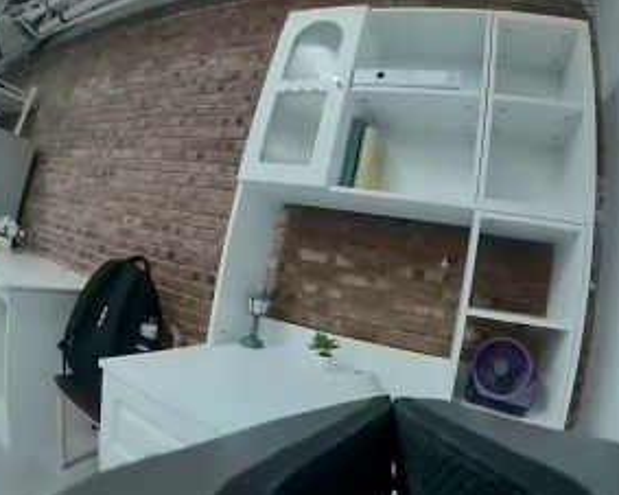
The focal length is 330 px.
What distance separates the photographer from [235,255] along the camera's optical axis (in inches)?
42.30

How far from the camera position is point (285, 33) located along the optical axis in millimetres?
1071

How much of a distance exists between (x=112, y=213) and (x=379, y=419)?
6.845 ft

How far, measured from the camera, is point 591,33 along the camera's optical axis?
0.898m

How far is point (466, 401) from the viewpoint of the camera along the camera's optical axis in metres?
0.741

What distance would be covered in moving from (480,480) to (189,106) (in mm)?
1941

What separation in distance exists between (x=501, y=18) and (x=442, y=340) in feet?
3.529

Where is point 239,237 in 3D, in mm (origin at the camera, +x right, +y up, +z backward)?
(-226, 31, -1082)

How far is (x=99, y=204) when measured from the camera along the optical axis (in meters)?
1.896

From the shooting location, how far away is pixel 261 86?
150.4 centimetres

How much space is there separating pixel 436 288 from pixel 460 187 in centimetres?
35.5

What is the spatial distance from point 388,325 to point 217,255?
790 mm

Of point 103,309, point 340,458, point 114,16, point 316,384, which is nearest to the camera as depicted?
point 340,458

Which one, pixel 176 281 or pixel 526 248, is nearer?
pixel 526 248

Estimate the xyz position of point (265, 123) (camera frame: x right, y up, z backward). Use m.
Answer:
(-0.148, 0.391, -1.033)

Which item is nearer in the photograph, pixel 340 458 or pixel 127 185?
pixel 340 458

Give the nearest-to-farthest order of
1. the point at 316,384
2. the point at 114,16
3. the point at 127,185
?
the point at 316,384 < the point at 127,185 < the point at 114,16

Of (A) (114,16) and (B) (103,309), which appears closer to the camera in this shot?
(B) (103,309)

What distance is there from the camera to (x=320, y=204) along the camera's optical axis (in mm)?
1163

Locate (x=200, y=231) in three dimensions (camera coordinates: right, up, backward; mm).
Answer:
(-499, 72, -1524)

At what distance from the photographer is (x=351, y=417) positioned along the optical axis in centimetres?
9.7

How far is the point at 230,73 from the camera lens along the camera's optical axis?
160.7 centimetres

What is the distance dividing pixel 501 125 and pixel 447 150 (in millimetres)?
209
